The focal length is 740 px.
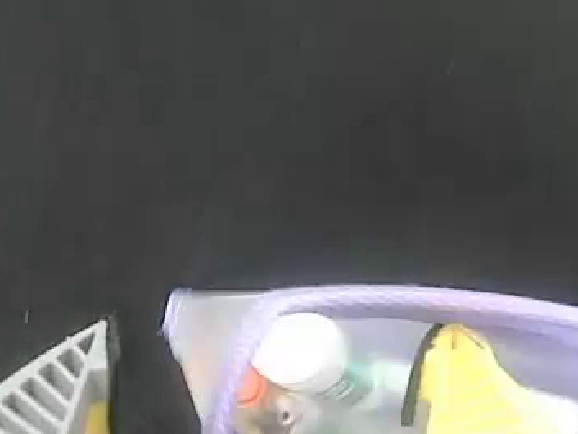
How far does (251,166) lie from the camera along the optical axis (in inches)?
12.74

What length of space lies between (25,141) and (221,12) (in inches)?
4.06

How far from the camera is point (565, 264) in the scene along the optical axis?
1.169 feet

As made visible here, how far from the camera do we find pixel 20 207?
0.296 meters

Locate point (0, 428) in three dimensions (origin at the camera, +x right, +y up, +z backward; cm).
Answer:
(-4.1, -3.0, -10.1)

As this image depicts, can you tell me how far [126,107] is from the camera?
12.33 inches

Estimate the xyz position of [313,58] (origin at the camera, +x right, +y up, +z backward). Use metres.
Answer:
(0.011, 0.071, -0.337)

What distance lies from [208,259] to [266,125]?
0.065m

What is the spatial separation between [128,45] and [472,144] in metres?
0.163

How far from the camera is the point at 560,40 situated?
1.226 ft

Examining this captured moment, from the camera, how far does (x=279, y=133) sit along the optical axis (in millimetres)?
329

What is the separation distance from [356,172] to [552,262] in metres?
0.099

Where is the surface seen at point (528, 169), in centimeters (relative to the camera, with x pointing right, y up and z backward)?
(11.0, 2.2, -36.1)

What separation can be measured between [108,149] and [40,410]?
0.711 feet

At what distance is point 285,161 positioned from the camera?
32.8cm

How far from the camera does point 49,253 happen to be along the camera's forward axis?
0.972ft

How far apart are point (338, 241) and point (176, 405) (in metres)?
0.099

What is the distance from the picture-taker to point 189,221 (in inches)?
12.30
